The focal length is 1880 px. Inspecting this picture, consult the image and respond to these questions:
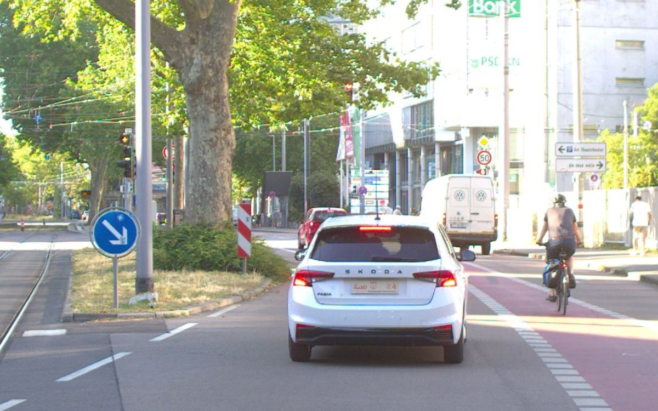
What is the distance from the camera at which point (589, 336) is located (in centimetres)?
2290

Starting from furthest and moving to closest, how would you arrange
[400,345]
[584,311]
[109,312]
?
[584,311], [109,312], [400,345]

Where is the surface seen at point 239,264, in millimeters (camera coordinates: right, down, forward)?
(-1731, 1145, 36314)

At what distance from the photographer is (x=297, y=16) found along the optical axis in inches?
1862

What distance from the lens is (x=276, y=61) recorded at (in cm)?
4382

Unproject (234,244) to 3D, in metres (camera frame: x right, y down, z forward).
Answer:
(-1.84, 0.74, 36.62)

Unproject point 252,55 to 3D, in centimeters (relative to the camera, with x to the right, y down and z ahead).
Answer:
(-181, -351, 4427)

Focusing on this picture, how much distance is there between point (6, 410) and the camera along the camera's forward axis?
554 inches

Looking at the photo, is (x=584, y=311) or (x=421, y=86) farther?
(x=421, y=86)

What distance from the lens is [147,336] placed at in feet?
71.1

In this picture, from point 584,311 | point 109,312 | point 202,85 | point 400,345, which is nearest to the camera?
point 400,345

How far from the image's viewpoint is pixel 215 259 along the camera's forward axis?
36.3 m

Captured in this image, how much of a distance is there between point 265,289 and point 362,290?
13.9m

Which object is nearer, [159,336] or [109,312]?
[159,336]

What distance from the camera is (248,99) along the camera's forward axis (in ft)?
152

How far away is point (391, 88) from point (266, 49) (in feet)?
20.1

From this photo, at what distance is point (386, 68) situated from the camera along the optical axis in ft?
159

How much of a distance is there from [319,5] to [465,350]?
33.2 metres

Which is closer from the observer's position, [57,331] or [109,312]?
[57,331]

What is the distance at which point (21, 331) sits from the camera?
2328 cm

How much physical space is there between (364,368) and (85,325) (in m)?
7.45

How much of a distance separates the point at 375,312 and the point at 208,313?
8.42 metres

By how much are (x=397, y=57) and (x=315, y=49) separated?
3.71 metres
